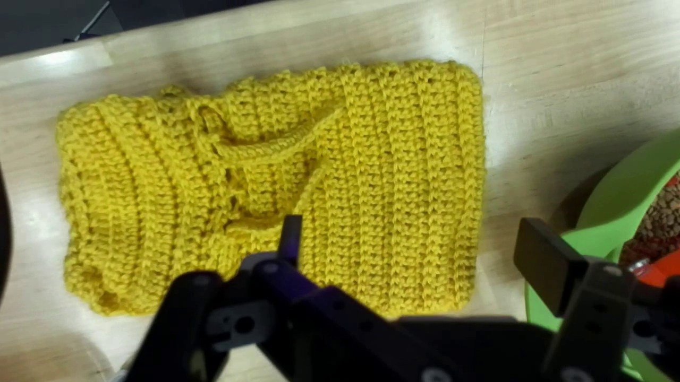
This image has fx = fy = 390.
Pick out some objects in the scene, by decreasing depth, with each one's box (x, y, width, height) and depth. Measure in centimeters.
1. yellow crocheted bag: [57, 61, 427, 255]; 25.9 cm
2. green plastic bowl: [526, 129, 154, 253]; 20.9 cm

